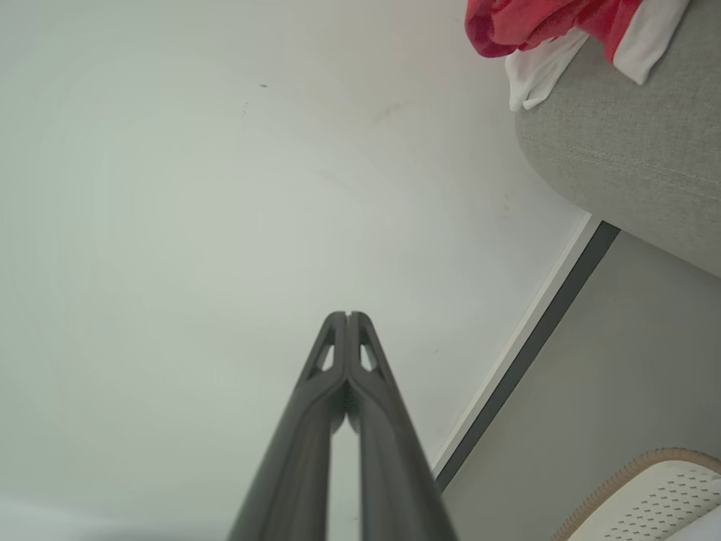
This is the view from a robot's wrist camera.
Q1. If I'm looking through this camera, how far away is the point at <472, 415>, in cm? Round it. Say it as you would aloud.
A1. Seventy-three centimetres.

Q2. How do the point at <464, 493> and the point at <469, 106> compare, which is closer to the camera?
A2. The point at <469, 106>.

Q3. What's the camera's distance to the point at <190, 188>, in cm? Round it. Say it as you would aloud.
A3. Fifty-two centimetres.

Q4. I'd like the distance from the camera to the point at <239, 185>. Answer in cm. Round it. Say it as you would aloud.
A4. Fifty-three centimetres.

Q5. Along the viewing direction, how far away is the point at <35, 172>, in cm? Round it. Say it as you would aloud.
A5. Forty-nine centimetres.

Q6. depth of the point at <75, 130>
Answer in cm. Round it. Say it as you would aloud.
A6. Forty-eight centimetres.

